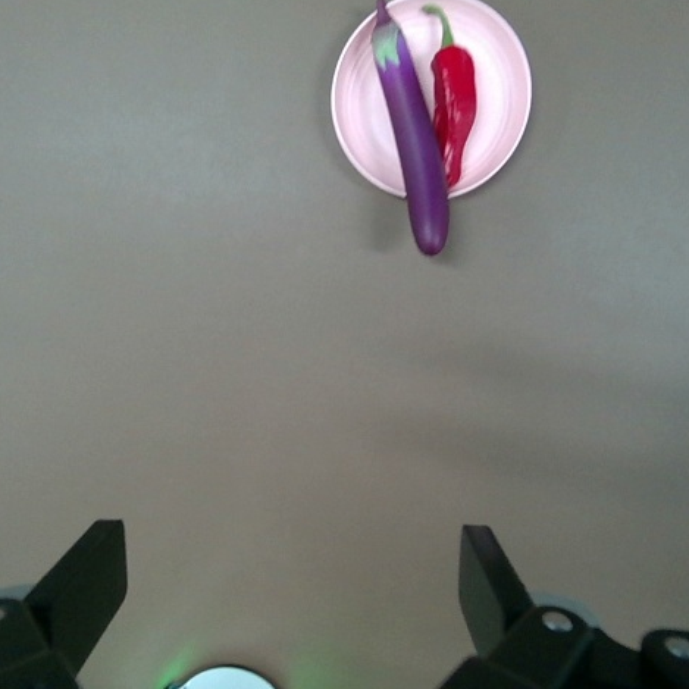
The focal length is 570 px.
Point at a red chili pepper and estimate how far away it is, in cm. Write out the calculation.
Pixel: (453, 68)
Edges: (447, 18), (461, 177)
Apparent size = √((461 − 447)² + (177 − 18)²) = 160 px
True size ≈ 15.8 cm
Distance from the camera = focal length × true size ÷ apparent size = 570 × 15.8 ÷ 160 = 56.3 cm
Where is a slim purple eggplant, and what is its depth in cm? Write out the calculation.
Pixel: (420, 160)
Edges: (394, 129), (431, 120)
Apparent size = √((431 − 394)² + (129 − 120)²) = 38 px
True size ≈ 3.6 cm
Distance from the camera = focal length × true size ÷ apparent size = 570 × 3.6 ÷ 38 = 54.0 cm
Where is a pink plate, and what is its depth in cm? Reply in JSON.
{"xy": [479, 28], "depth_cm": 56.4}
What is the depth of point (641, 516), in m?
0.655
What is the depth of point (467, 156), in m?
0.587
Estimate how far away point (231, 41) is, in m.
0.590
